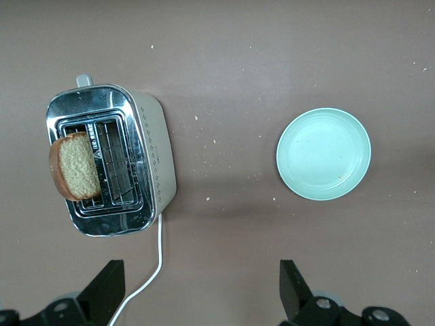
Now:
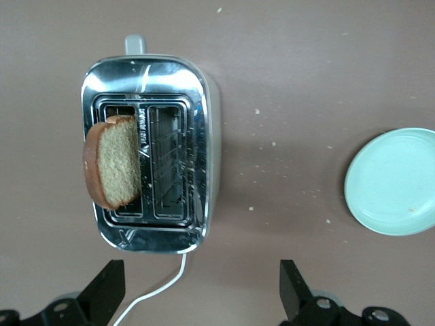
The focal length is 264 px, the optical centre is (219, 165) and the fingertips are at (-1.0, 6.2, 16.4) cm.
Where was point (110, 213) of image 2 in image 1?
[79, 208]
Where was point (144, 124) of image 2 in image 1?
[94, 135]
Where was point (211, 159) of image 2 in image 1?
[147, 153]
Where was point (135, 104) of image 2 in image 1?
[85, 122]
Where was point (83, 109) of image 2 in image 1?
[49, 131]
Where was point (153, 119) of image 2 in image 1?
[102, 132]
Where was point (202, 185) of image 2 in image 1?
[143, 173]
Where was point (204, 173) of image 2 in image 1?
[142, 163]
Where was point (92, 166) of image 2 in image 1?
[56, 168]
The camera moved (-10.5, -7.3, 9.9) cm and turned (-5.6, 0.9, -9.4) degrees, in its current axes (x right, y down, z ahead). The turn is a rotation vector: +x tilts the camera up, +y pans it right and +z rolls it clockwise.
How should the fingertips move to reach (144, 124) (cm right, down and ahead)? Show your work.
In image 1: (94, 135)
Lens distortion: small
Without the rotation = (94, 135) rotated by (5.6, -0.9, 9.4) degrees = (95, 87)
Shift in x = 95 - 144 = -49 px
Pixels from centre = 95 - 219 = -124 px
Depth = (focal length × move right - pixels from centre × move ahead) / shift = (264 × (-10.5) - (-124) × 9.9) / (-49) = (-2772 - (-1227.6)) / (-49) = -1544.4 / (-49) = 31.5 cm
Right of the camera = (x - centre x) × depth / focal length = (144 - 219) × 31.5 / 264 = -8.9 cm
Down from the camera = (y - centre y) × depth / focal length = (124 - 165) × 31.5 / 264 = -4.9 cm
Offset = (right, down, depth) - fingertips = (-8.9, -4.9, 31.5) - (-1.0, 6.2, 16.4) = (-7.9, -11.1, 15.1) cm
Between the fingers? no
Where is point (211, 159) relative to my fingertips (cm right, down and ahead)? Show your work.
In image 1: (147, 153)
Lens distortion: small
Without the rotation = (147, 153) rotated by (5.6, -0.9, 9.4) degrees = (147, 115)
Shift in x = 147 - 211 = -64 px
Pixels from centre = 147 - 219 = -72 px
Depth = (focal length × move right - pixels from centre × move ahead) / shift = (264 × (-10.5) - (-72) × 9.9) / (-64) = (-2772 - (-712.8)) / (-64) = -2059.2 / (-64) = 32.2 cm
Right of the camera = (x - centre x) × depth / focal length = (211 - 219) × 32.2 / 264 = -1.0 cm
Down from the camera = (y - centre y) × depth / focal length = (159 - 165) × 32.2 / 264 = -0.7 cm
Offset = (right, down, depth) - fingertips = (-1.0, -0.7, 32.2) - (-1.0, 6.2, 16.4) = (0.0, -6.9, 15.8) cm
Between the fingers? no
